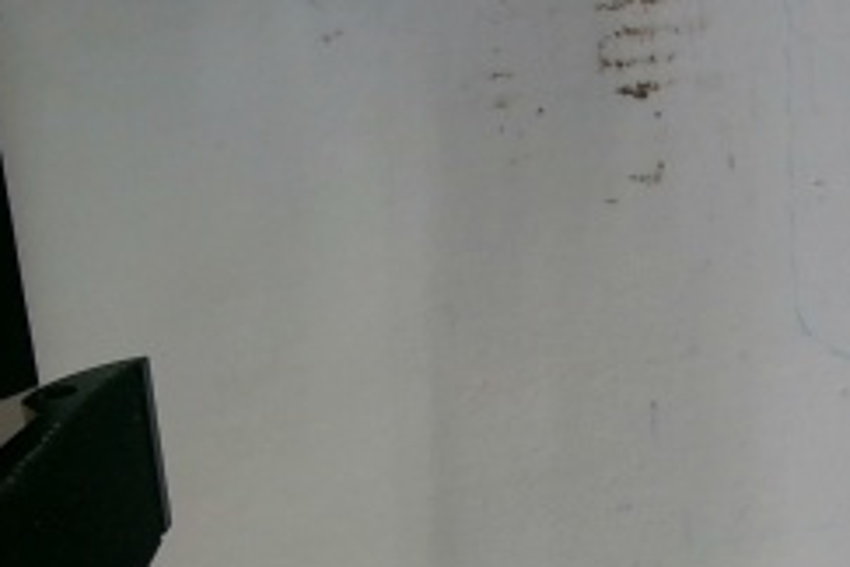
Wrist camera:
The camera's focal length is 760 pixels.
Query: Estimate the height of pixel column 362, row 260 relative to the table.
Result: 0.0 centimeters
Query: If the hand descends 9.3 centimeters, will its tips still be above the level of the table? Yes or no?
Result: Yes
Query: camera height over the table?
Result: 29.3 centimeters
